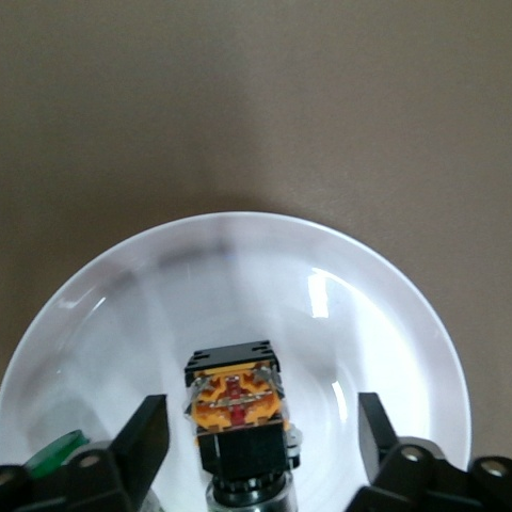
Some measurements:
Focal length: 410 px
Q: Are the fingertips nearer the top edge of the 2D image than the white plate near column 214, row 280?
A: No.
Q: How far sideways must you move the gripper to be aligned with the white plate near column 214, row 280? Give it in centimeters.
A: To line the gripper up with the white plate near column 214, row 280, it needs to move 1.9 cm left.
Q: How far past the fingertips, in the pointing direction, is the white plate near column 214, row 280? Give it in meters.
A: The white plate near column 214, row 280 lies ahead of the gripper tips, along the gripper axis, by 0.006 m.
